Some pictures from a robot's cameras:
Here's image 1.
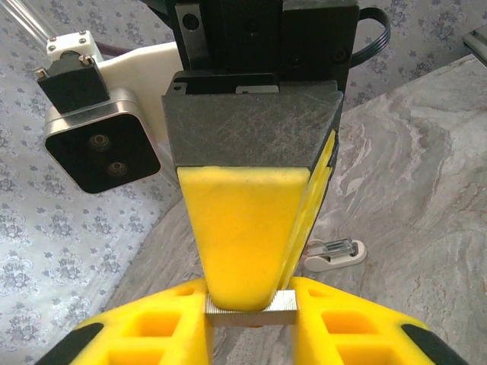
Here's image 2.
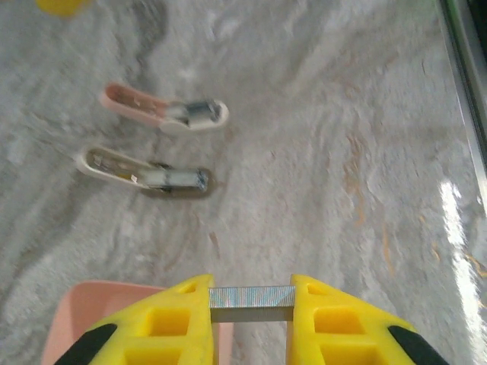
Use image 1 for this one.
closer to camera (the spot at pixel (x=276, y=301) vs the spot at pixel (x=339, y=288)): the spot at pixel (x=276, y=301)
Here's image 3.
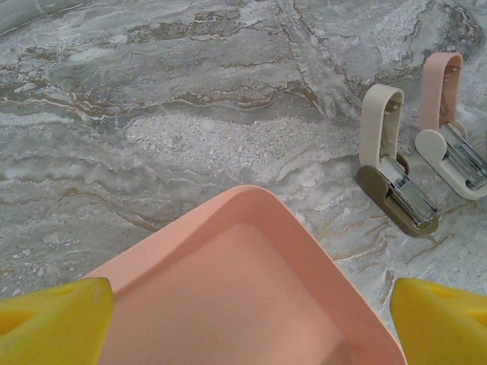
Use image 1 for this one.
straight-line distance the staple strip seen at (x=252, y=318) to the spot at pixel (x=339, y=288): 259mm
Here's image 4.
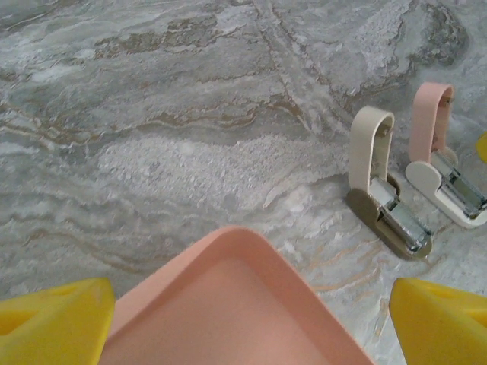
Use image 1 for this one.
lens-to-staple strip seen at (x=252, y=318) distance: 78mm
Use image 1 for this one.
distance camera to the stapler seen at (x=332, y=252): 325mm
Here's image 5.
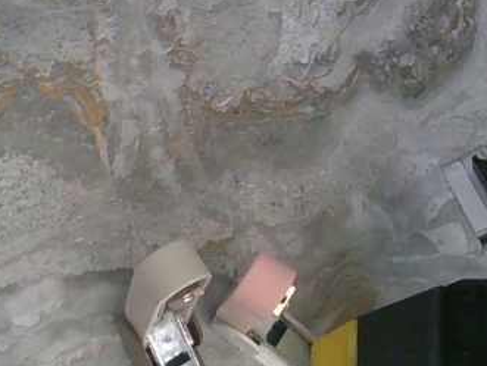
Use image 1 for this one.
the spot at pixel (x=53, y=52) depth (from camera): 133mm
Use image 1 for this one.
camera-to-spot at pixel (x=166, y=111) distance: 94mm
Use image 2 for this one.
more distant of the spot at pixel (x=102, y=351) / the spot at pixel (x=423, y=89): the spot at pixel (x=423, y=89)
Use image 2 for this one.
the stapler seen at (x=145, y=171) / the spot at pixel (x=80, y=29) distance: 292mm
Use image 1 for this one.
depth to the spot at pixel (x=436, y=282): 255mm
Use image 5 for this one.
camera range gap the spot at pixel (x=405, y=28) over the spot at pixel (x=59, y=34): 93mm
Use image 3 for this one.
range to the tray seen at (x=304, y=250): 171mm
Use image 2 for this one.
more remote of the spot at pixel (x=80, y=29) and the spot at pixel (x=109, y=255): the spot at pixel (x=80, y=29)
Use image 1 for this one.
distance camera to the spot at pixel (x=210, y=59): 116mm
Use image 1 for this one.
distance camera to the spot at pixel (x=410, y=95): 485mm
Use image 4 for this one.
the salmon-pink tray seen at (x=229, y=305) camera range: 181mm
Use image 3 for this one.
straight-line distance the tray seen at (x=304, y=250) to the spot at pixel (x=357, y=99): 169mm
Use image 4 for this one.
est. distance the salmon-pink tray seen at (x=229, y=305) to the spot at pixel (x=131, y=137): 144mm
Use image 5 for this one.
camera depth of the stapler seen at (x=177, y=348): 235mm
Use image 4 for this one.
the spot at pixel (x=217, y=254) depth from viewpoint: 185mm
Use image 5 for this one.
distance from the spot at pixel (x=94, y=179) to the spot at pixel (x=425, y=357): 153mm
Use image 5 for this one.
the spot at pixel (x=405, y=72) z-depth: 335mm
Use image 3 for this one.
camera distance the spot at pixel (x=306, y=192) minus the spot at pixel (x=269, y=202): 48mm
